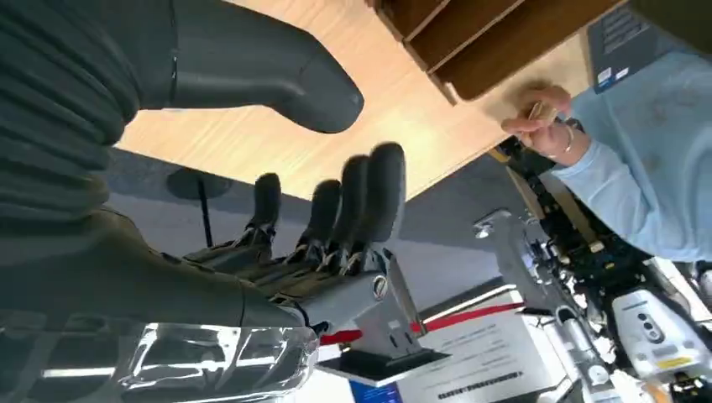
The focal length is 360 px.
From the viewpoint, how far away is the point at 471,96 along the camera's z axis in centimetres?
24.5

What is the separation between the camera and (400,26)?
22.1 cm

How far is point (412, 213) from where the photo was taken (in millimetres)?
2928

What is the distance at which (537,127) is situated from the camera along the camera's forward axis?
1.554 ft

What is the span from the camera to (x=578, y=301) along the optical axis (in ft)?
6.33

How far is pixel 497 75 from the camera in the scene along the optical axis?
23.9cm

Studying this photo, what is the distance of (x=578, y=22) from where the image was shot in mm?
217

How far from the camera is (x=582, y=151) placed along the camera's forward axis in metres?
0.70
